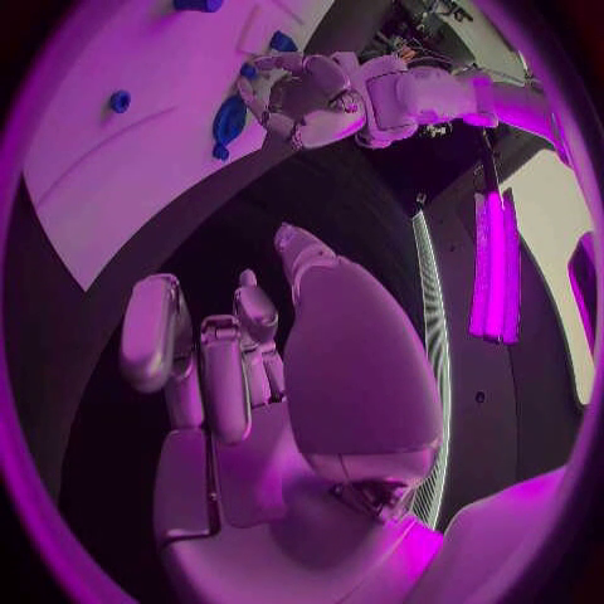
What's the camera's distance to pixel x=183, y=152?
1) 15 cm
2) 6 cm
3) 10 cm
1
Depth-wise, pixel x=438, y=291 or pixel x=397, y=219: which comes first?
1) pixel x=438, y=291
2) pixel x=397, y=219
1
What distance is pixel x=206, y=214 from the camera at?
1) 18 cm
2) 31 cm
2
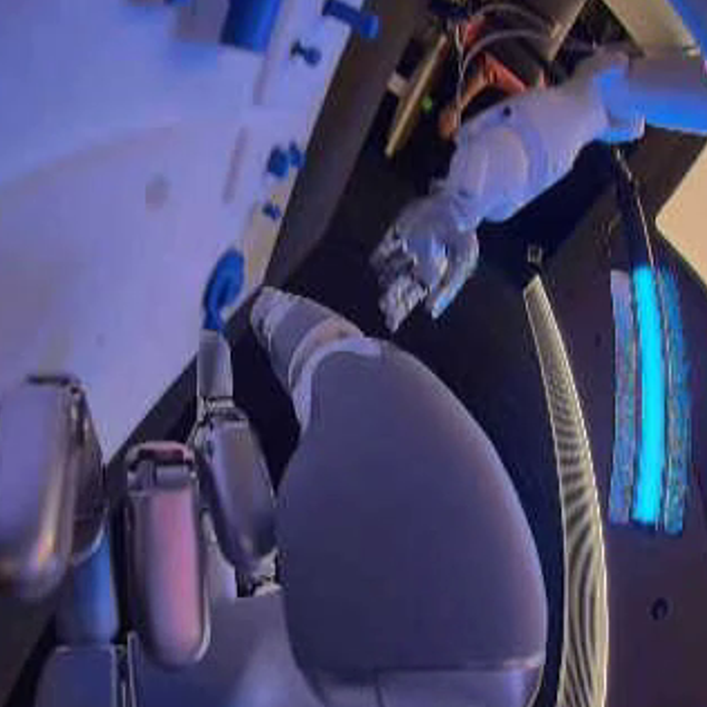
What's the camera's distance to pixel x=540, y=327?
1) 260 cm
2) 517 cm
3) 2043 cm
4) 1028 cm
1
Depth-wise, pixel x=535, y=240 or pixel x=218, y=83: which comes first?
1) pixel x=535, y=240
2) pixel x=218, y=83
2
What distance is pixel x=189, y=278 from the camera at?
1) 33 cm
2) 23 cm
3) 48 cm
2
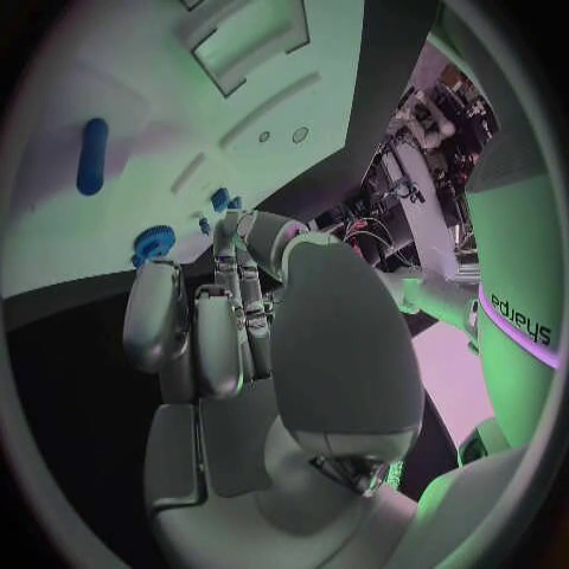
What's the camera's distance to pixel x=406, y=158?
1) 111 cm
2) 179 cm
2
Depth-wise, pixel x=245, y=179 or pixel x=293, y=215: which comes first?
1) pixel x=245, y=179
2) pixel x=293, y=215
1
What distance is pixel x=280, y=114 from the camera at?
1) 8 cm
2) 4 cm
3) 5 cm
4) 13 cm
4
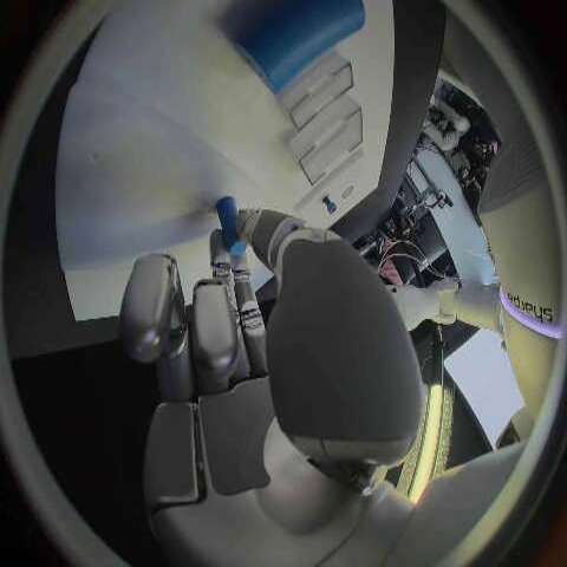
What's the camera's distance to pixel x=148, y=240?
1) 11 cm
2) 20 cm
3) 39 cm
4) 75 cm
1
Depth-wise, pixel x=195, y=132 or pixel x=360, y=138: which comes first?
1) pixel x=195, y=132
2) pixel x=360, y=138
1
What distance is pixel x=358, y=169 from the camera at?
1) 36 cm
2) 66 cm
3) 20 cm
3
